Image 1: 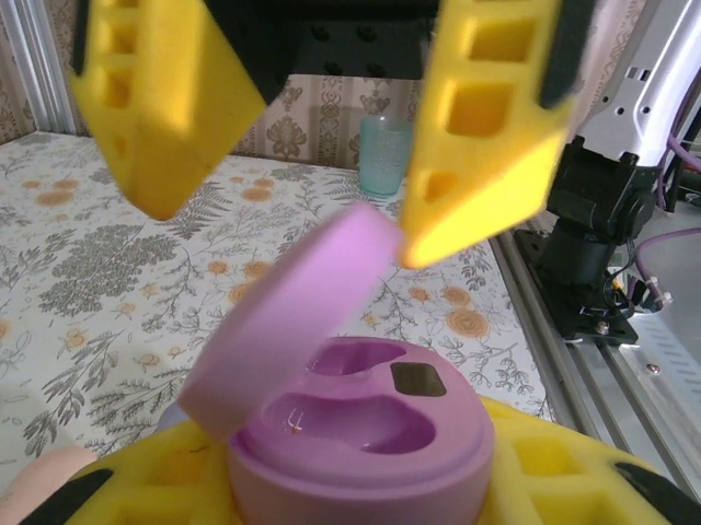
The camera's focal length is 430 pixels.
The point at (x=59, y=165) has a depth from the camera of 588 mm.
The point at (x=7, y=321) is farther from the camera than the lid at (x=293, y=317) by 281 mm.
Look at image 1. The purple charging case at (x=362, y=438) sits 65 mm from the camera.
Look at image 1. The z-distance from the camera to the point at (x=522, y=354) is 369 mm.
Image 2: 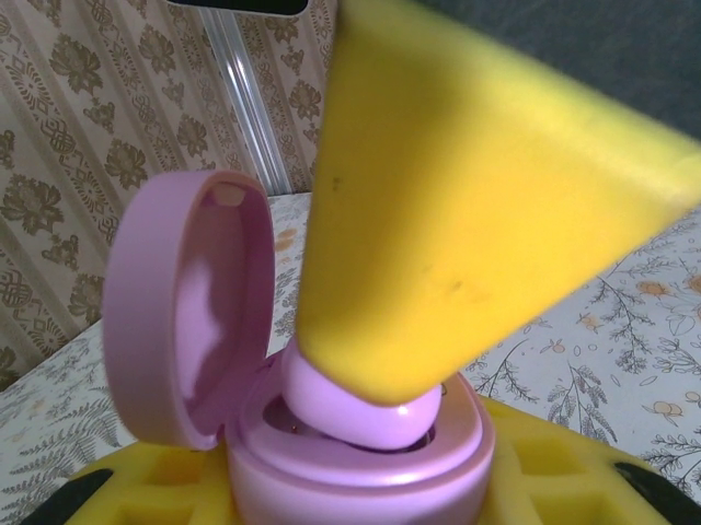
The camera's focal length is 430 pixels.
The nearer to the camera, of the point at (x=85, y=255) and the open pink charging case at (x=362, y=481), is the open pink charging case at (x=362, y=481).
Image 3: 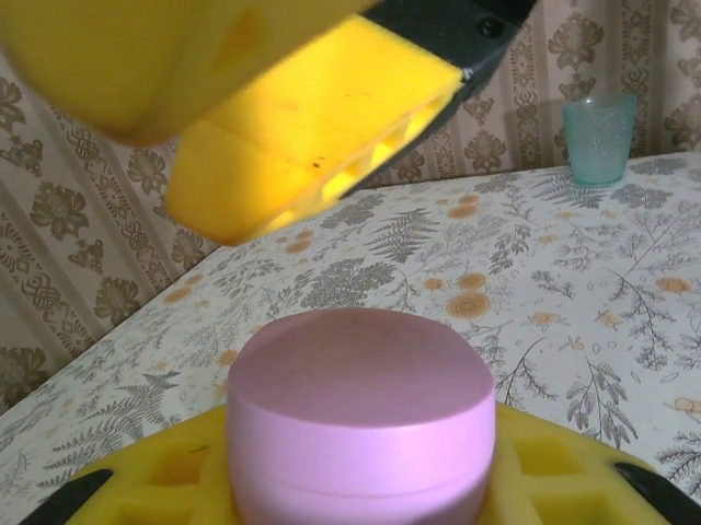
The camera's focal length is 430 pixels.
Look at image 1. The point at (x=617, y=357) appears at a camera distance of 378 mm.
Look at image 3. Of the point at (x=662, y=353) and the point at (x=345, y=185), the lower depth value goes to the point at (x=345, y=185).
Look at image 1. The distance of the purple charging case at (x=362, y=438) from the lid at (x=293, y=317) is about 24 mm.
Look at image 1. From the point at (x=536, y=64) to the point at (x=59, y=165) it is 688 mm.
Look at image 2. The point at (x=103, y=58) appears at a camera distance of 580 mm.
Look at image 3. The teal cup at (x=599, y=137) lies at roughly 499 mm from the camera.
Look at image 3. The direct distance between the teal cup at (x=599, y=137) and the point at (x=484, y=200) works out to 156 mm.
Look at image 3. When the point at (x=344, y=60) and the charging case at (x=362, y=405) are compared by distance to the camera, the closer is the charging case at (x=362, y=405).
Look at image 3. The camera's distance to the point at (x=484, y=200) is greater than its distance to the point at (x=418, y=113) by 505 mm.
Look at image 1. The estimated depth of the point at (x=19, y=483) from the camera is 212 mm.
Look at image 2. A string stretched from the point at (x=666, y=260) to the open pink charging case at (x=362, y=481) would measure 428 mm.
